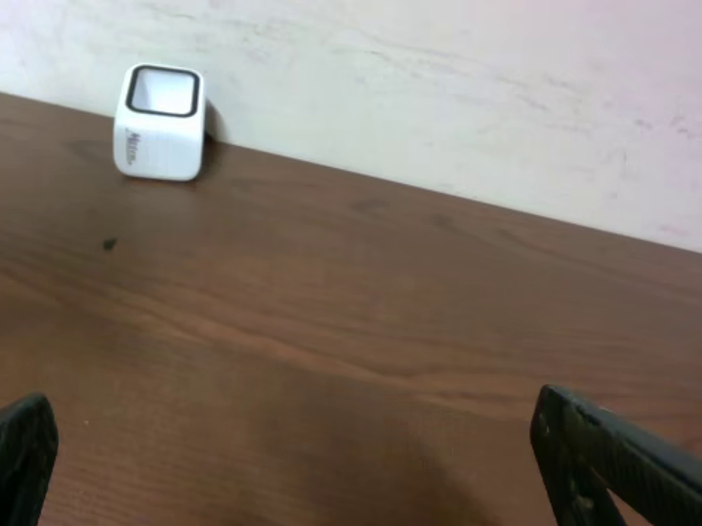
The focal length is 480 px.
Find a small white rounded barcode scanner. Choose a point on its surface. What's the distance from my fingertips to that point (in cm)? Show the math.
Where the fingertips would meet: at (284, 435), depth ≈ 9.5 cm
Small white rounded barcode scanner: at (161, 107), depth ≈ 48.7 cm
Forward = object depth − fingertip depth = 48.7 − 9.5 = 39.2 cm
Right of the fingertips ≈ -12.7 cm
Down from the fingertips ≈ -19.3 cm
Total distance = √(forward² + right² + down²) = √(39.2² + (-12.7)² + (-19.3)²) = 45.5 cm
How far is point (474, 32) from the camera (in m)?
0.483
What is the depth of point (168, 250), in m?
0.396
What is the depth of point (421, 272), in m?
0.428
